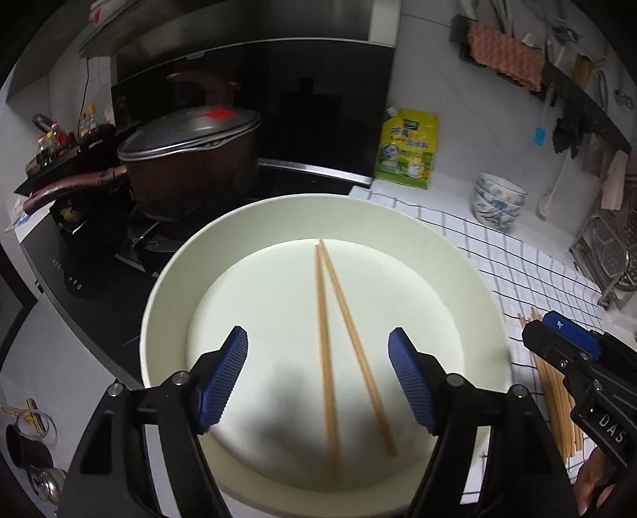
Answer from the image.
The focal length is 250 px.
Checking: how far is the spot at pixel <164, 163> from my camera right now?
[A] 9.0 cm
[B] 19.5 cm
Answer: [B]
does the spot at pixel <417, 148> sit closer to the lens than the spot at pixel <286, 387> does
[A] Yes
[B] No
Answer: [B]
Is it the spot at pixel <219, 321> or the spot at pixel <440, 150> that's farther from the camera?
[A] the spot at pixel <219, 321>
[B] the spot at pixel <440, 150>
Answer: [B]
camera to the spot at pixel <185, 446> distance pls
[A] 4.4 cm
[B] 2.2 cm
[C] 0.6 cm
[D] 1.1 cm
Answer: [A]
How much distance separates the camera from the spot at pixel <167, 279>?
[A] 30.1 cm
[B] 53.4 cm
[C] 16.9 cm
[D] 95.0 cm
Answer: [C]
